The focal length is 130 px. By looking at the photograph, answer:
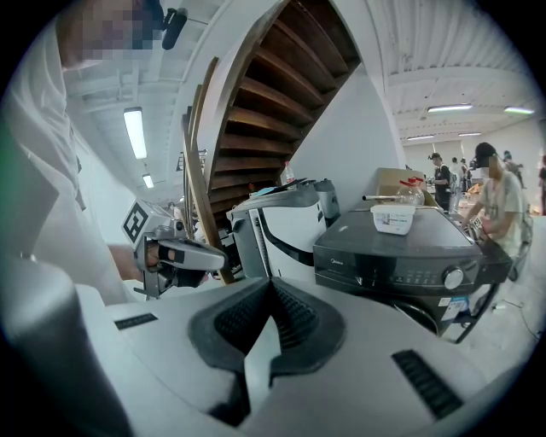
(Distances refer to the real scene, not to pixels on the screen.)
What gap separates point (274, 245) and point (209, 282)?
5.460 ft

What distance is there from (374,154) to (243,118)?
5.047ft

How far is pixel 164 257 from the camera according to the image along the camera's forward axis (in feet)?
0.524

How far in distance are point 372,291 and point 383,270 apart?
94 millimetres

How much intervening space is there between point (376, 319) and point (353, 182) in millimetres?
1848

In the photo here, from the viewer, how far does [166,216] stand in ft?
0.636

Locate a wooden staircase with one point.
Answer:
(273,94)

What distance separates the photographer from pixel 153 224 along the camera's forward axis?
161 mm

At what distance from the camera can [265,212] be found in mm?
786

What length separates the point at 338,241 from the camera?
1.542ft

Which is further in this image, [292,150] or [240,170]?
[292,150]

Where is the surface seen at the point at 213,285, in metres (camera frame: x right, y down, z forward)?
(-0.911, 1.053, 1.716)

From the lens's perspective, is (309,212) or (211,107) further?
(211,107)

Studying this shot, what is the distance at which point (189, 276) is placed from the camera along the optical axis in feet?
0.625

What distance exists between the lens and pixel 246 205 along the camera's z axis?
0.891 metres

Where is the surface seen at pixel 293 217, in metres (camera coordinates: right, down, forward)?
(0.110, 0.006, 0.734)

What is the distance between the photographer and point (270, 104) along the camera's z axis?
1024 millimetres

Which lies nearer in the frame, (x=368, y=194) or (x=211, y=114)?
(x=211, y=114)
